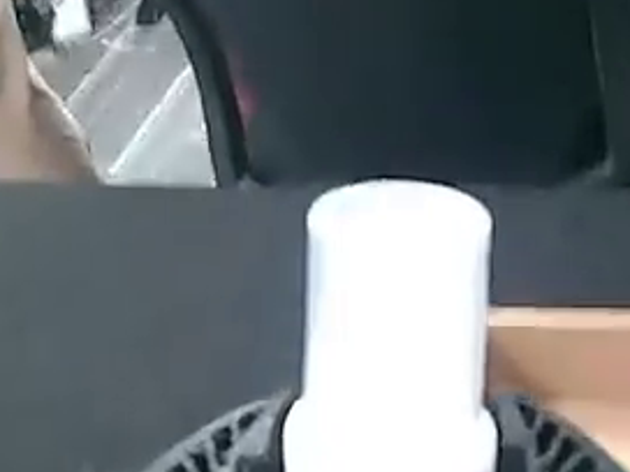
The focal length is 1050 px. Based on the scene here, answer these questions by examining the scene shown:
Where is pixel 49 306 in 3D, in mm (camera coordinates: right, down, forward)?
(-140, 38, 572)

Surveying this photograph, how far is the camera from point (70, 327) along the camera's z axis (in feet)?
1.82

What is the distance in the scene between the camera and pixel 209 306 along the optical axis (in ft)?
1.74

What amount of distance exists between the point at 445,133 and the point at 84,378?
378 mm

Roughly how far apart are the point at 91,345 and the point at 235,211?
102 millimetres

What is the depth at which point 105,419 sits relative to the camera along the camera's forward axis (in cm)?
50.5

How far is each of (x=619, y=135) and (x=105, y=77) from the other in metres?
1.34

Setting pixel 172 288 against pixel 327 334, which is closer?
pixel 327 334

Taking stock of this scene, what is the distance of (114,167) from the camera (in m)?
1.76

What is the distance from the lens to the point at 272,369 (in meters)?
0.49

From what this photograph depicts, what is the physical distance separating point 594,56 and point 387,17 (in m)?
0.15

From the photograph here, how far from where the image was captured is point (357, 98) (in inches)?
31.60

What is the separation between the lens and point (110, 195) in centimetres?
61.6

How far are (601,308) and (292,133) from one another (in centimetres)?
43.4

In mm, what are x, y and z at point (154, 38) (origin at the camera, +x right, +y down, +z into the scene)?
(-297, -368, 1984)

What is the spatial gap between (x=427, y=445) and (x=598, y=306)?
0.35 m

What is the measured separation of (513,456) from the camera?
12.0cm

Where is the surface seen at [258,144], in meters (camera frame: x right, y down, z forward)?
(-0.046, -0.075, 0.865)

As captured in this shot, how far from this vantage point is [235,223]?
0.56 meters
